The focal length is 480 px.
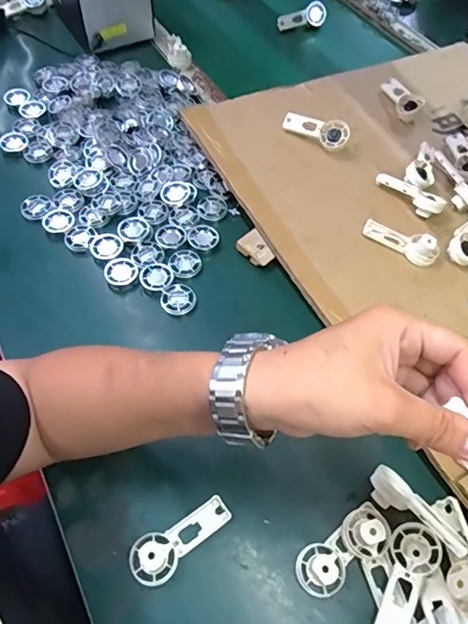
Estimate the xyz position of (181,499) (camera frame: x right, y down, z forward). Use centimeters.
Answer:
(-5.0, 17.5, 44.6)

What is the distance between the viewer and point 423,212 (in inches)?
24.91

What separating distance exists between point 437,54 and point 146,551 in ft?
2.980

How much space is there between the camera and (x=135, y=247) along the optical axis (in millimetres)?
587

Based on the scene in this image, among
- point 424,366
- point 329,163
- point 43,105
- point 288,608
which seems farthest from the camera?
point 43,105

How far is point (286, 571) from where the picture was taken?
0.410m

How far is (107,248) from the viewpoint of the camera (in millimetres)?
585

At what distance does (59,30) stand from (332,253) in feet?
2.469

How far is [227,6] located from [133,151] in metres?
0.573

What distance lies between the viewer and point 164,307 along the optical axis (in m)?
0.544

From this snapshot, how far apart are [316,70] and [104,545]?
855 mm

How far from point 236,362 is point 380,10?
1028 millimetres

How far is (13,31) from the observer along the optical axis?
0.910 metres

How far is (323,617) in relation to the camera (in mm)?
393

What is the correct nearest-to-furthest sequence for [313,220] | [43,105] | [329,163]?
[313,220] < [329,163] < [43,105]

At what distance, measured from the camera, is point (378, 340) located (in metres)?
0.261

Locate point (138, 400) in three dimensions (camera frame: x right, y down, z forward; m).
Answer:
(-0.065, 0.060, 0.321)

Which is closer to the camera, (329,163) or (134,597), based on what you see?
(134,597)

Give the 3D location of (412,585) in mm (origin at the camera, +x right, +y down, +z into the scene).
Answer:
(144, 221, 386)

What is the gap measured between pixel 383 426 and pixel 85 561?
30.8 centimetres

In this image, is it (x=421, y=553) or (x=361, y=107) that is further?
(x=361, y=107)

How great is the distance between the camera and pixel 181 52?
83.9 centimetres

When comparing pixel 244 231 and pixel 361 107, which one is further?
pixel 361 107
